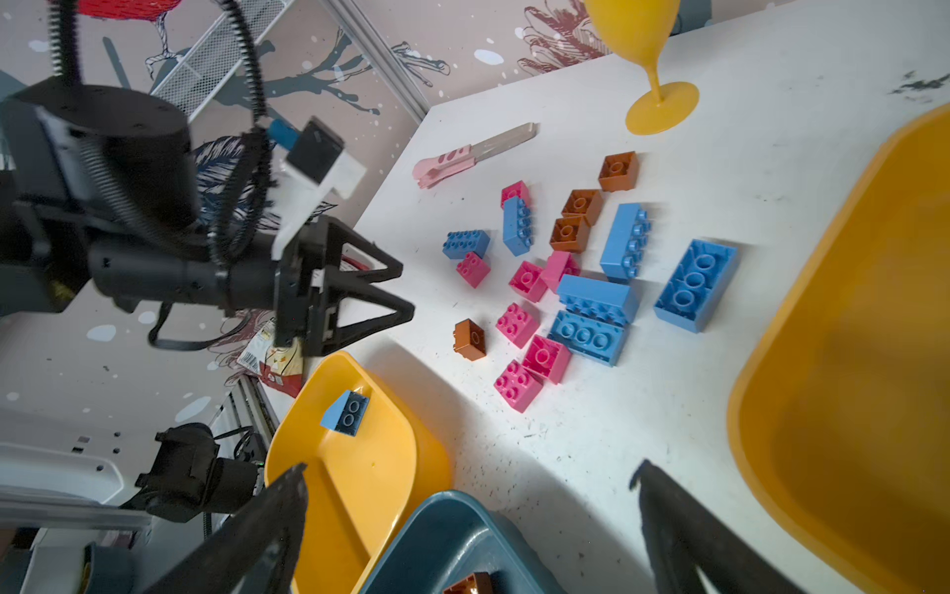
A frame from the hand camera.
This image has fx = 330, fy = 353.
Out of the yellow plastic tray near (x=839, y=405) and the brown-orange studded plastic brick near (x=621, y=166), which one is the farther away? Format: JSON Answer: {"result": "brown-orange studded plastic brick"}
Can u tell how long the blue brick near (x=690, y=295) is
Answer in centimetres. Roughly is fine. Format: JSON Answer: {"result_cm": 7}
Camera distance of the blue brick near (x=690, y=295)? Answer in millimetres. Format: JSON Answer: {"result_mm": 254}
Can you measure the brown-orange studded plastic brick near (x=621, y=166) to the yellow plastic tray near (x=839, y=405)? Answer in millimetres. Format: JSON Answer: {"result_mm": 250}
